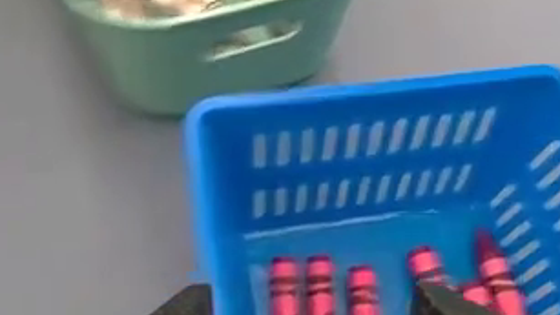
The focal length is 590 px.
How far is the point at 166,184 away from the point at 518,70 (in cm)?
12.1

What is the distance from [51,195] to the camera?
0.681ft

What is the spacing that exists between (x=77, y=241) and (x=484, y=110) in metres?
0.138

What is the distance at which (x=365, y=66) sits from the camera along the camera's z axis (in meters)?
0.250

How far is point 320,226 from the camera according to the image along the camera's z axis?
0.672 ft

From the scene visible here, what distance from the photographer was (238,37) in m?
0.205

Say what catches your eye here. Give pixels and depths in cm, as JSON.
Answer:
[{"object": "teal tray", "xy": [278, 48], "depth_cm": 20.7}, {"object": "blue tray", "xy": [533, 204], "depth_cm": 18.7}]

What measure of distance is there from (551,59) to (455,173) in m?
0.094

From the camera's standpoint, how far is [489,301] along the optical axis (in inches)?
7.32

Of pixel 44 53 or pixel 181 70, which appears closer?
pixel 181 70

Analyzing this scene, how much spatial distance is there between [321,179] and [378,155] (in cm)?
1.9

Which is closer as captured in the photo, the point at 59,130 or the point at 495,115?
the point at 495,115

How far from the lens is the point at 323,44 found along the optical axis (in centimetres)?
21.9

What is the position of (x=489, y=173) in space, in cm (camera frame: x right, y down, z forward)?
(7.0, 0.6, 20.0)

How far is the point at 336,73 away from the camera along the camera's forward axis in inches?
9.72

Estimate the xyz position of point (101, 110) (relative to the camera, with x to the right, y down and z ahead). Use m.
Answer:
(-0.069, -0.018, 0.229)

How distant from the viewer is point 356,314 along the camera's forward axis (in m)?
0.181
